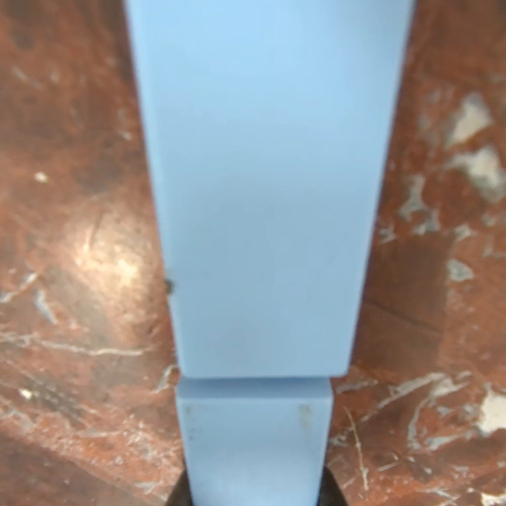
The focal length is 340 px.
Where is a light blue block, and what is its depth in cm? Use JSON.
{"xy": [254, 425], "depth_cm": 6.4}
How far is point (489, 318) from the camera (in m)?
0.07
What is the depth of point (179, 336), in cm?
5.4
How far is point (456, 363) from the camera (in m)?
0.08
